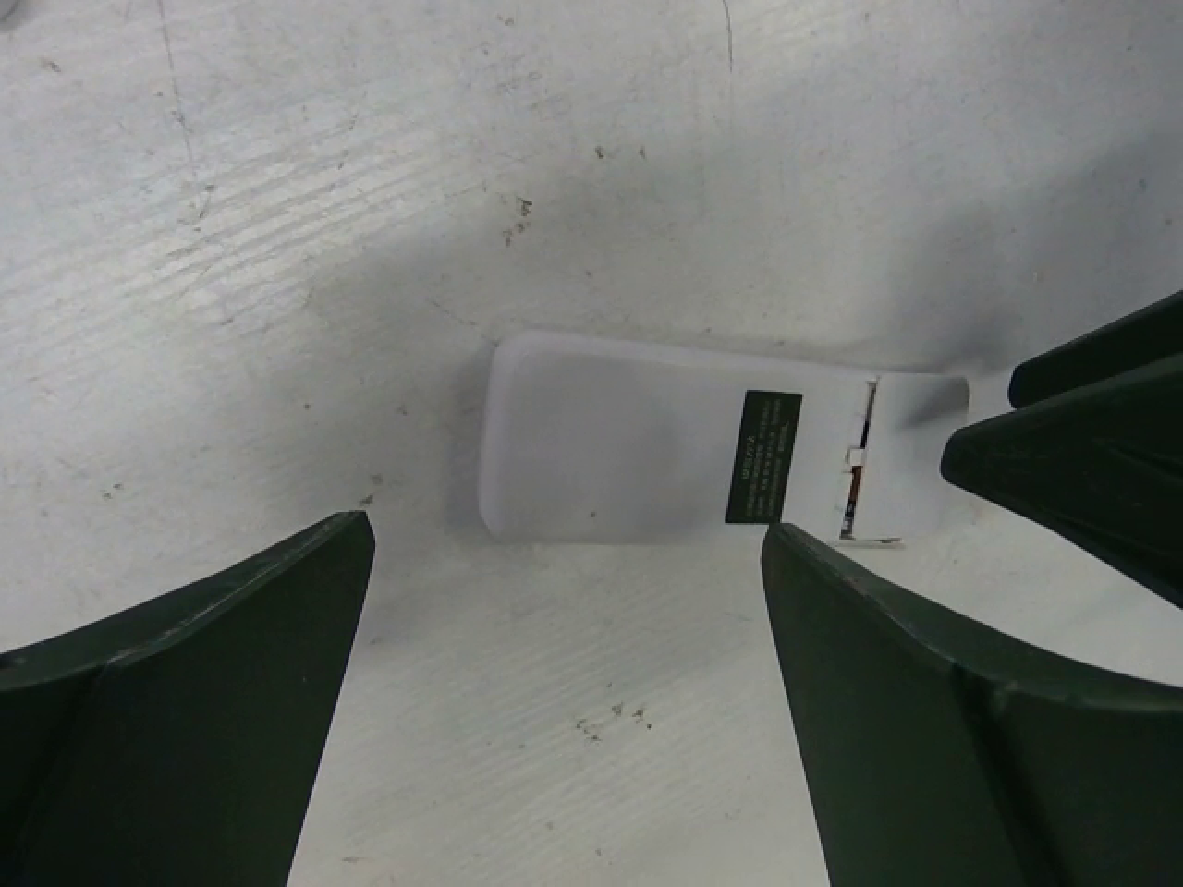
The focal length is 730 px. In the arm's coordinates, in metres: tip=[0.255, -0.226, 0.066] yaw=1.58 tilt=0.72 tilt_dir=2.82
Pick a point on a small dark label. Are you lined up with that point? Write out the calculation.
Small dark label: pixel (764, 479)
Going straight down, the gripper lands at: (531, 490)
Gap right in the picture ~ 0.063 m
Gap up in the picture ~ -0.001 m
Picture right, in the arm's axes = (cos(yaw), sin(yaw)) = (cos(1.58), sin(1.58)) = (-0.009, 1.000)
Picture up, in the arm's axes = (-sin(yaw), cos(yaw)) = (-1.000, -0.009)
Move = gap right * picture right + gap up * picture up = 0.063 * (-0.009, 1.000) + (-0.001) * (-1.000, -0.009) = (0.000, 0.063) m
New position = tip + move = (0.255, -0.226) + (0.000, 0.063) = (0.255, -0.163) m
Distance to move = sqrt(0.000**2 + 0.063**2) = 0.063 m
Lined up (within 0.02 m)? 0.063 >= 0.02, so no
